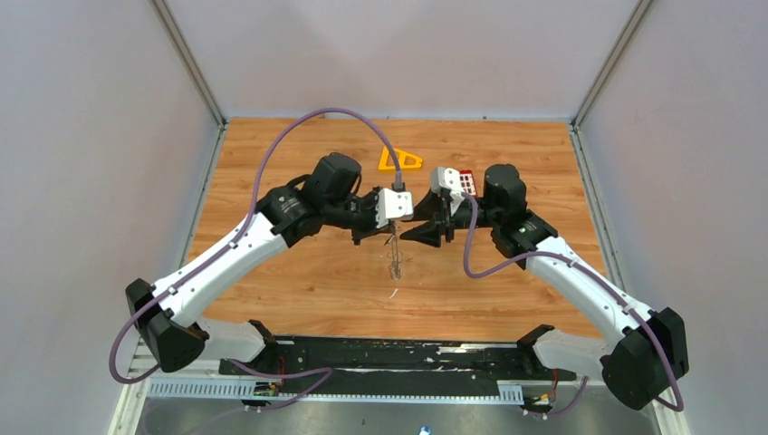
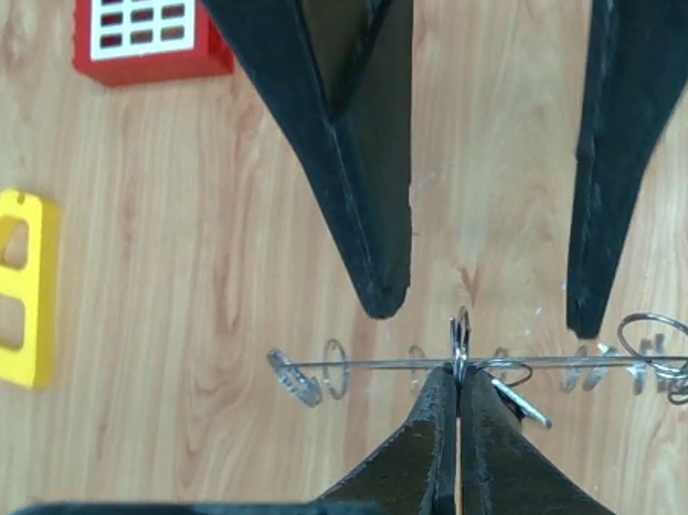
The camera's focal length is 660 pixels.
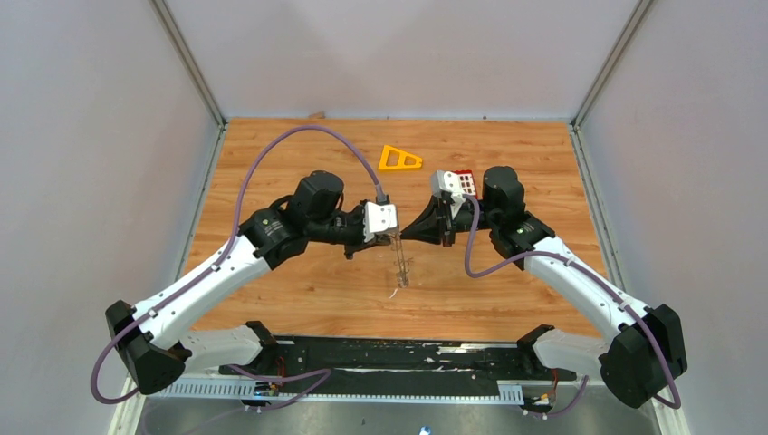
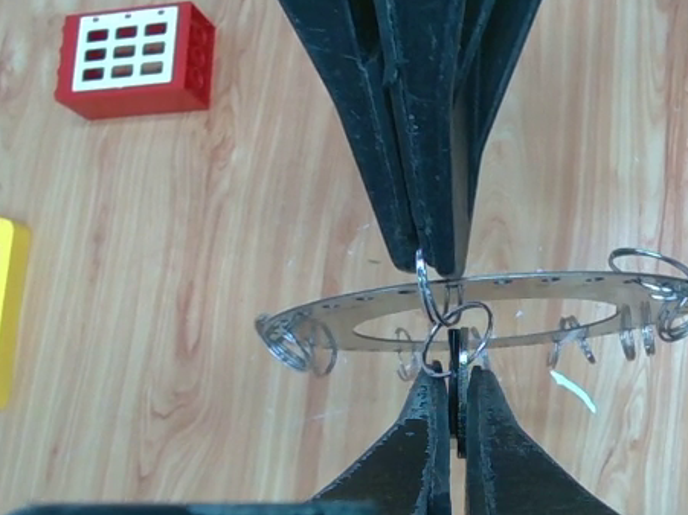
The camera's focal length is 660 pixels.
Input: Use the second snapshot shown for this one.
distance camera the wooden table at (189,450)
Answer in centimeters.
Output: 44.4 cm
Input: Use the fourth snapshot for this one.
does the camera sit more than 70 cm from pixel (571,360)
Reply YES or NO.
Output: NO
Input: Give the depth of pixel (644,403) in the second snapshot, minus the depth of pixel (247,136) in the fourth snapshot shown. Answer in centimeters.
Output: -12.7 cm
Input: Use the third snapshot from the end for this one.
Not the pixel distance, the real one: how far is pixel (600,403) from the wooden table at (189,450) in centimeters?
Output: 26.3 cm
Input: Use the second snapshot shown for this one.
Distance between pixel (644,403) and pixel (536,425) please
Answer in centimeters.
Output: 6.3 cm
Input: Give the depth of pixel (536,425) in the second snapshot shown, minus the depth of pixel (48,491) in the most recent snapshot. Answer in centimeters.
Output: -9.5 cm
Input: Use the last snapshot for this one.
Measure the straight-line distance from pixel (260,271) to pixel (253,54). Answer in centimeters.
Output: 15.7 cm
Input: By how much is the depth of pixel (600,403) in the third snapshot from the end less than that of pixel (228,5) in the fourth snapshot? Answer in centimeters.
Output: 15.0 cm
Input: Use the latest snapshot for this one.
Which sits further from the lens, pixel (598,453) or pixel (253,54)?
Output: Pixel (253,54)
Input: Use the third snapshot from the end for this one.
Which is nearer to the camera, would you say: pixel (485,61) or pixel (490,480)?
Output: Pixel (490,480)
